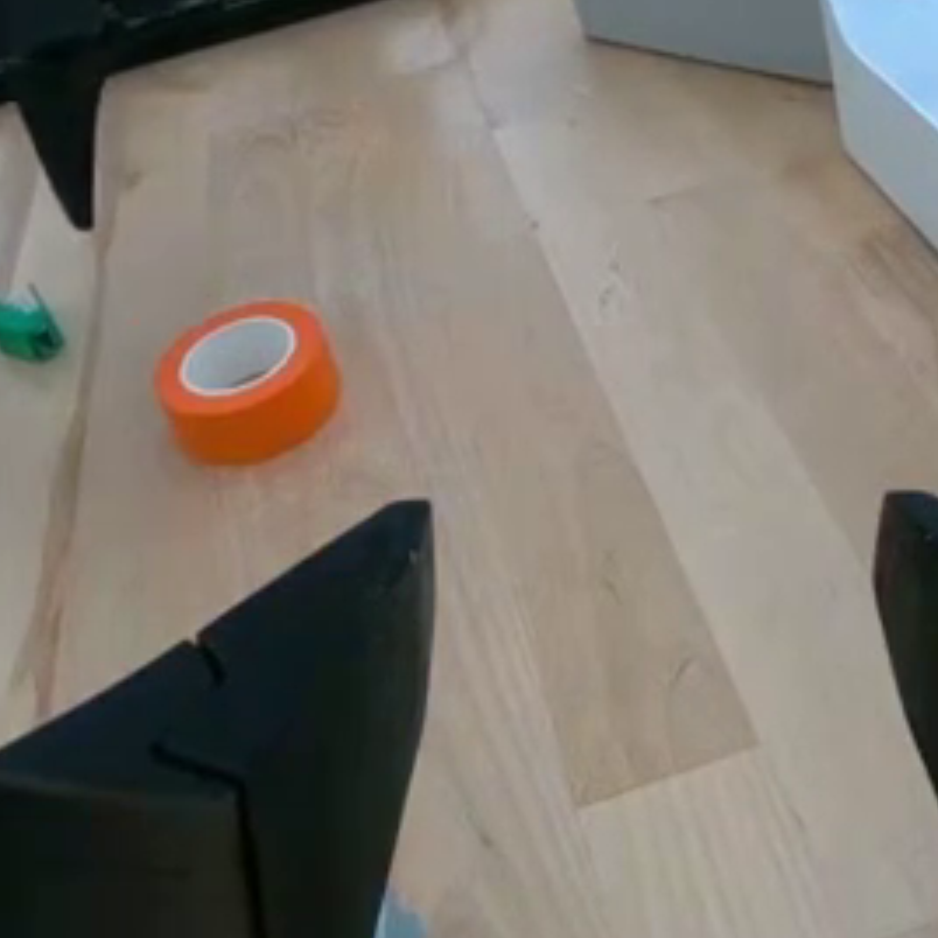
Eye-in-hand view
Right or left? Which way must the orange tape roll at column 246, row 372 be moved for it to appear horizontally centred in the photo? right
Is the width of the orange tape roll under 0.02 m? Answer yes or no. No.
